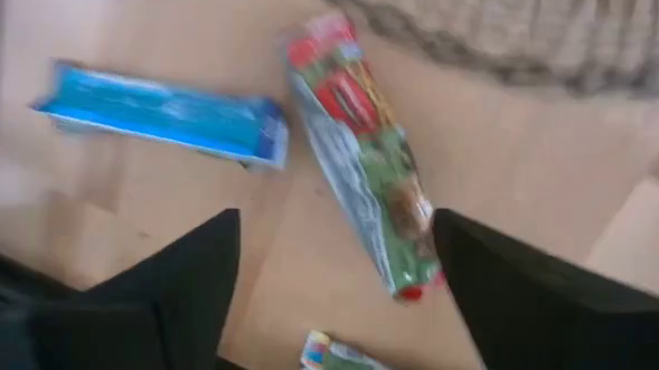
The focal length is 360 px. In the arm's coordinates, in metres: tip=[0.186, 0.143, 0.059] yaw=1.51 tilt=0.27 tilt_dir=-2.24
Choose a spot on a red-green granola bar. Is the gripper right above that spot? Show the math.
Red-green granola bar: at (366, 159)
Where the gripper would land: (354, 184)
Gap right in the image ≈ 0.005 m
Gap up in the image ≈ 0.012 m
Image right, in the arm's axes = (cos(yaw), sin(yaw)) = (cos(1.51), sin(1.51)) = (0.061, 0.998)
Image up, in the arm's axes = (-sin(yaw), cos(yaw)) = (-0.998, 0.061)
Move = gap right · image right + gap up · image up = 0.005 · (0.061, 0.998) + 0.012 · (-0.998, 0.061) = (-0.012, 0.006) m
Goal = tip + move = (0.186, 0.143) + (-0.012, 0.006) = (0.174, 0.149) m
Length of the move = √((-0.012)² + 0.006²) = 0.013 m
Lined up (within 0.02 m)? 0.013 < 0.02, so yes
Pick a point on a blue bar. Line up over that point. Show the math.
Blue bar: at (159, 113)
Where the gripper would land: (354, 184)
Gap right in the image ≈ -0.089 m
Gap up in the image ≈ 0.031 m
Image right, in the arm's axes = (cos(yaw), sin(yaw)) = (cos(1.51), sin(1.51)) = (0.061, 0.998)
Image up, in the arm's axes = (-sin(yaw), cos(yaw)) = (-0.998, 0.061)
Move = gap right · image right + gap up · image up = -0.089 · (0.061, 0.998) + 0.031 · (-0.998, 0.061) = (-0.036, -0.087) m
Goal = tip + move = (0.186, 0.143) + (-0.036, -0.087) = (0.150, 0.056) m
Length of the move = √((-0.036)² + (-0.087)²) = 0.094 m
Already lined up (within 0.02 m)? 0.094 ≥ 0.02, so no
